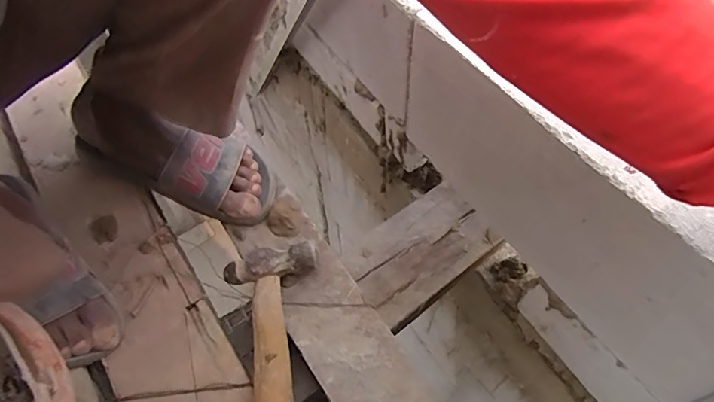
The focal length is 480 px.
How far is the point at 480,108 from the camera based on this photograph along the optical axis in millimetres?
491

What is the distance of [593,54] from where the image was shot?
23.2cm

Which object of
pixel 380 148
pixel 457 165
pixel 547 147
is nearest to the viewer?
pixel 547 147

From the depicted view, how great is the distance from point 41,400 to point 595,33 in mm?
392

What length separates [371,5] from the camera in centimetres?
58.7

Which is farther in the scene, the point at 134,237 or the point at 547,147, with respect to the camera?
the point at 134,237

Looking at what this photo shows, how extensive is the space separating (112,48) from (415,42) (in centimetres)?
31.4

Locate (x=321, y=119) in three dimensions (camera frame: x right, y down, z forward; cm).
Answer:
(-7.4, -17.3, 101.5)

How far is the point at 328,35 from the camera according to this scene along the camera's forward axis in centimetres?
76.4

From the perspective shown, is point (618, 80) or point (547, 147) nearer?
point (618, 80)

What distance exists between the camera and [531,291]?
590 mm

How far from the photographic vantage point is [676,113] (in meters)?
0.239

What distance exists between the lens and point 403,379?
496mm

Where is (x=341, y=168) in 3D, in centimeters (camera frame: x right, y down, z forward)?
(-3.5, -7.3, 107.1)

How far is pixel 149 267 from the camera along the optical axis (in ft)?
1.833

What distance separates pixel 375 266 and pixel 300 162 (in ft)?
2.552

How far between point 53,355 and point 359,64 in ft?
1.763

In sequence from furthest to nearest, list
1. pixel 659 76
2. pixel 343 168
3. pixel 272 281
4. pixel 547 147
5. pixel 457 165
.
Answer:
pixel 343 168 > pixel 457 165 > pixel 272 281 > pixel 547 147 > pixel 659 76

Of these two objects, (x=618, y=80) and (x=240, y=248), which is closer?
(x=618, y=80)

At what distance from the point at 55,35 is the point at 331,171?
0.762 metres

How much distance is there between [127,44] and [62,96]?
0.338 meters

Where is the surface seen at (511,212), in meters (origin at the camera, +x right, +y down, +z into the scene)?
(0.173, 0.013, 0.534)

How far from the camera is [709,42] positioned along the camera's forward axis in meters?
0.226
